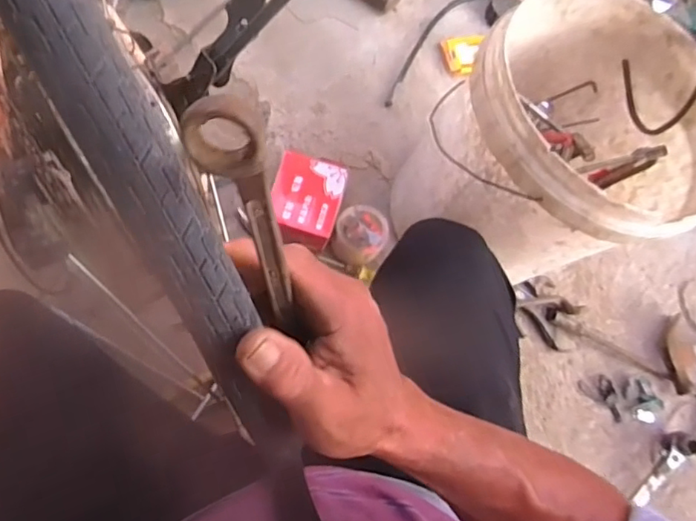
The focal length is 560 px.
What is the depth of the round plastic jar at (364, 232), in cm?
90.6
